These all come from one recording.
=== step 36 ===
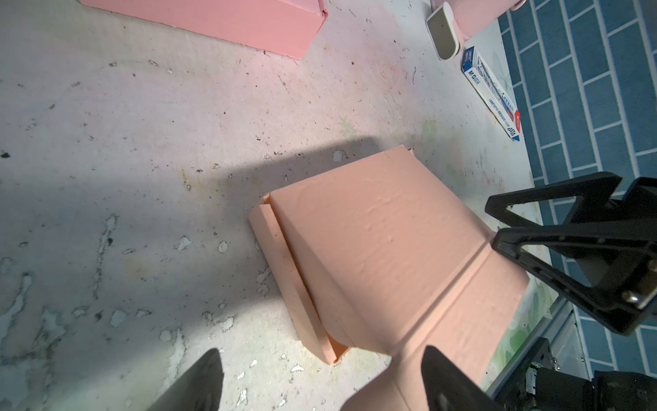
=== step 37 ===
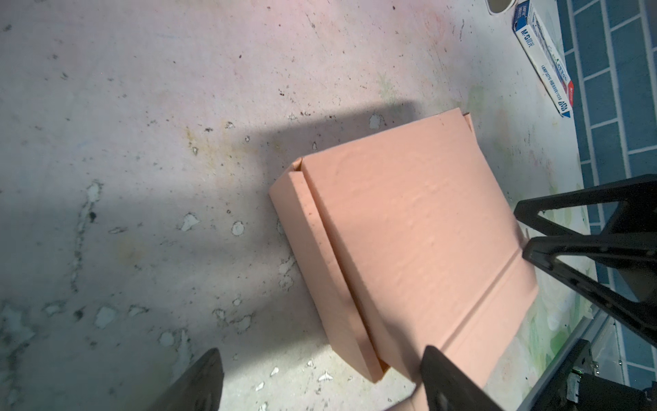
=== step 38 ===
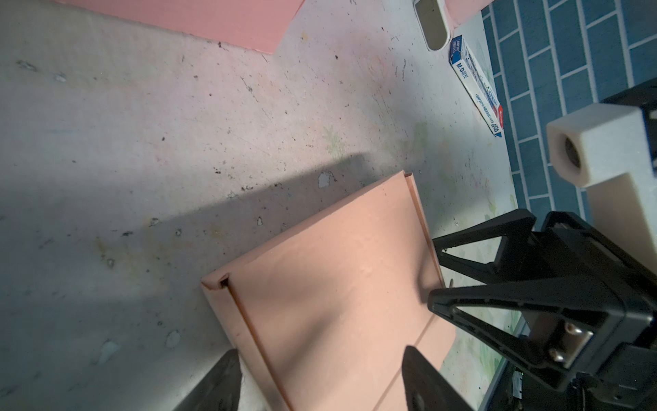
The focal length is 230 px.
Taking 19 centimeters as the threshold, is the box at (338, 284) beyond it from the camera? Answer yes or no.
no

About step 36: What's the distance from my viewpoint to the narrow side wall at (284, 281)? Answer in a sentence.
The distance from the camera to the narrow side wall at (284, 281) is 15.5 centimeters.

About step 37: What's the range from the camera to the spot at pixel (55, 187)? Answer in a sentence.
Measured from the camera, the spot at pixel (55, 187) is 9.4 centimeters away.

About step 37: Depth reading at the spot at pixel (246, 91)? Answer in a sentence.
Along the camera's viewing axis, the spot at pixel (246, 91) is 13.4 centimeters out.

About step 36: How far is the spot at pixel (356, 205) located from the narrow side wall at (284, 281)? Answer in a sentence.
A straight line from the spot at pixel (356, 205) to the narrow side wall at (284, 281) would be 6.7 centimeters long.

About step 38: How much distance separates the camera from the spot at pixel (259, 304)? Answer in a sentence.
Along the camera's viewing axis, the spot at pixel (259, 304) is 9.5 centimeters out.

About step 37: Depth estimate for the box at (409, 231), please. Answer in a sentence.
The camera sees the box at (409, 231) at a depth of 11.7 centimeters.

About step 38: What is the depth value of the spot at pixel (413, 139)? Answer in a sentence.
The range from the camera to the spot at pixel (413, 139) is 26.7 centimeters.

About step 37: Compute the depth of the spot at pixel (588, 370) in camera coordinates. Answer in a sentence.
The camera sees the spot at pixel (588, 370) at a depth of 36.5 centimeters.

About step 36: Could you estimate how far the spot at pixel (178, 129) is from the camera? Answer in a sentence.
From where the picture was taken, the spot at pixel (178, 129) is about 15.5 centimeters away.

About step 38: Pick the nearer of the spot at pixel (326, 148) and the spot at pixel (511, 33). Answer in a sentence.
When the spot at pixel (326, 148) and the spot at pixel (511, 33) are compared by distance to the camera, the closer is the spot at pixel (326, 148).

